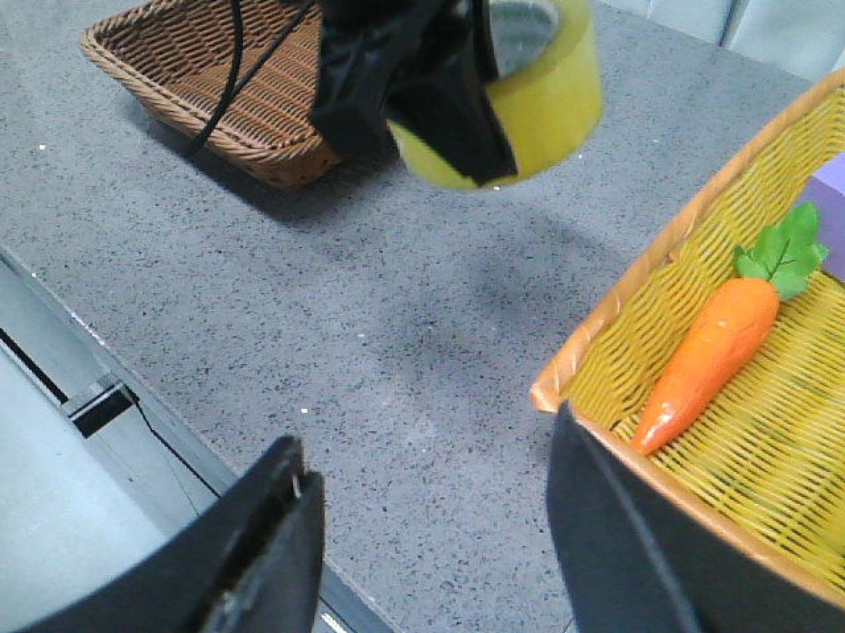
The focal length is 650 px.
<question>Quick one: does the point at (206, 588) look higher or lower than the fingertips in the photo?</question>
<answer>lower</answer>
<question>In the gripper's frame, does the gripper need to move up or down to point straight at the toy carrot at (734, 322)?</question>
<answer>down</answer>
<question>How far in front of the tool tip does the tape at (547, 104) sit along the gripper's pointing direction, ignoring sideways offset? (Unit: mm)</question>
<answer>roughly 199mm</answer>
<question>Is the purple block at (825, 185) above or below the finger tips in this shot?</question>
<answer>above</answer>
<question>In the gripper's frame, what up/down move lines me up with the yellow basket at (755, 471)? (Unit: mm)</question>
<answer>down by 138mm</answer>
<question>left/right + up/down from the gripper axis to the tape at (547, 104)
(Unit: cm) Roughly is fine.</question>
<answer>right by 5cm and up by 5cm</answer>
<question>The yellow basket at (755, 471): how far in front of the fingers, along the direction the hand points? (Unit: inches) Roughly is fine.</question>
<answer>roughly 8in</answer>
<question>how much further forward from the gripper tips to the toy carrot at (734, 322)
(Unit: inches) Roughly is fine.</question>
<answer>roughly 10in</answer>
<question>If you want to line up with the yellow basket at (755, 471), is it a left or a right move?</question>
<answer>right</answer>
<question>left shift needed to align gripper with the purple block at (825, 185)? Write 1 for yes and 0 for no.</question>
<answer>0</answer>
